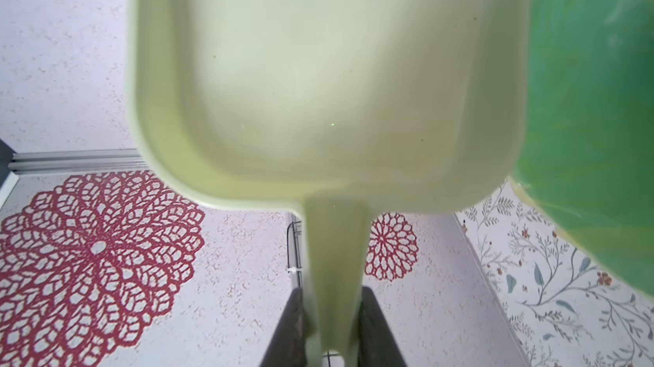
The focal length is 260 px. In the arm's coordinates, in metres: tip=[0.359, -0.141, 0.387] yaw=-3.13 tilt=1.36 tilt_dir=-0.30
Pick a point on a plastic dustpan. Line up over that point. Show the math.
Plastic dustpan: pixel (328, 44)
Where the gripper would land: (591, 258)
Error right in the picture ≈ -0.017 m
Error up in the picture ≈ 0.087 m
Picture right, in the arm's axes = (cos(yaw), sin(yaw)) = (cos(-3.13), sin(-3.13)) = (-1.000, -0.012)
Picture up, in the arm's axes = (-sin(yaw), cos(yaw)) = (0.012, -1.000)
Move = error right × picture right + error up × picture up = -0.017 × (-1.000, -0.012) + 0.087 × (0.012, -1.000) = (0.018, -0.087) m
Goal = tip + move = (0.359, -0.141) + (0.018, -0.087) = (0.377, -0.228) m
Distance to move = √(0.018² + (-0.087)²) = 0.089 m
Lined up before moving (within 0.02 m)? 0.089 ≥ 0.02, so no
